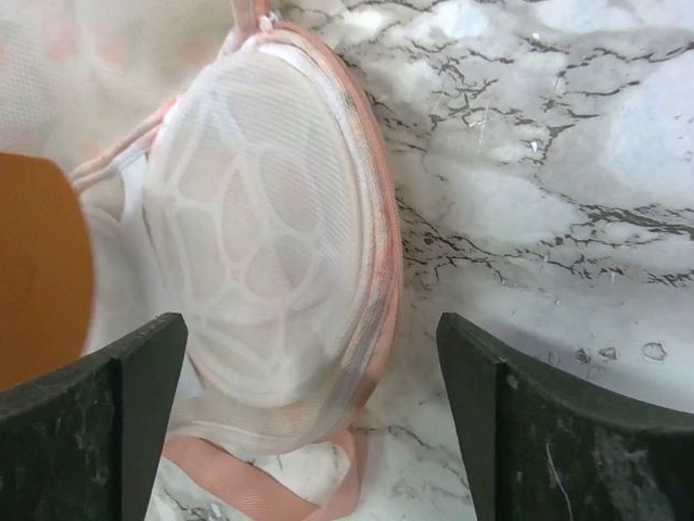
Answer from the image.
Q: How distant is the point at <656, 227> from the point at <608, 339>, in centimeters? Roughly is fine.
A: 4 cm.
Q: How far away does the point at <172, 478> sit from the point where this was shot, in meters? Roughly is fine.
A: 0.27 m.
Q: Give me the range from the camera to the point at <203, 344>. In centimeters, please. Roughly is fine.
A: 22 cm.
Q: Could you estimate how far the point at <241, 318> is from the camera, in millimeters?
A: 219 mm.
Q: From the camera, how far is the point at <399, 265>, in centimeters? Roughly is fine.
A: 14 cm.
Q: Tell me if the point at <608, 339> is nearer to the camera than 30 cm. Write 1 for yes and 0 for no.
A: 1
